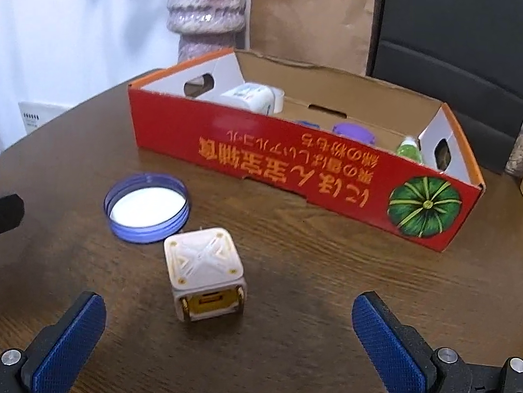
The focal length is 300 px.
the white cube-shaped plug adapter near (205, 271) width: 3.8 cm
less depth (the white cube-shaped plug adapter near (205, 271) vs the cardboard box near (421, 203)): the white cube-shaped plug adapter
